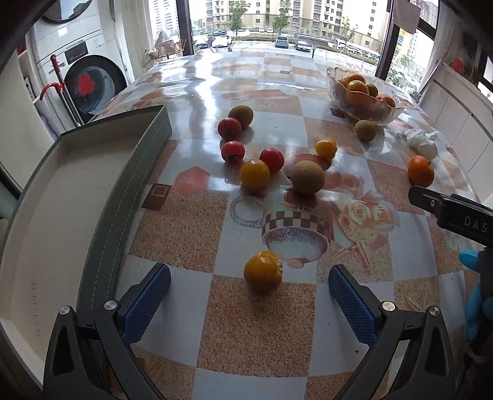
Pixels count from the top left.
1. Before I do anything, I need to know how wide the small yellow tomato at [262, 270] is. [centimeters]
2.1 cm
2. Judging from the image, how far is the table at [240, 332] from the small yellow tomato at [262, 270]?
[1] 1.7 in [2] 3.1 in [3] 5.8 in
1
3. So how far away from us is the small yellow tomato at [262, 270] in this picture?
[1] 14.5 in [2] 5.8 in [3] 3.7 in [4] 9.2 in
3
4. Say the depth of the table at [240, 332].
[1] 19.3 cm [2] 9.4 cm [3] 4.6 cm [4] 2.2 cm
2
